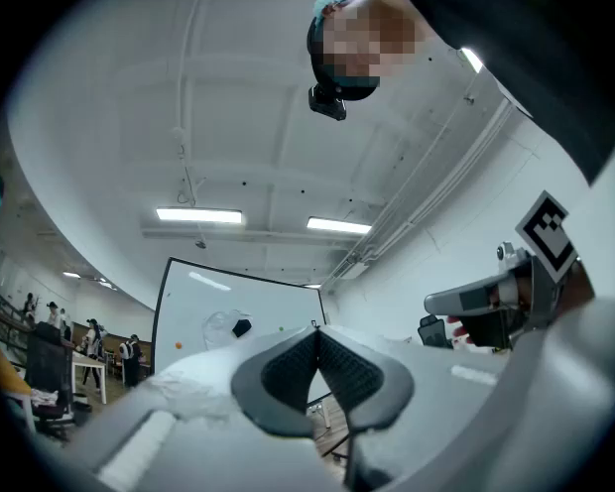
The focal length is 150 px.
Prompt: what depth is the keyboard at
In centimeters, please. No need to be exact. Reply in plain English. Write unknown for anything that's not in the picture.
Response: unknown

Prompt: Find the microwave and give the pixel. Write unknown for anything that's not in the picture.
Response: unknown

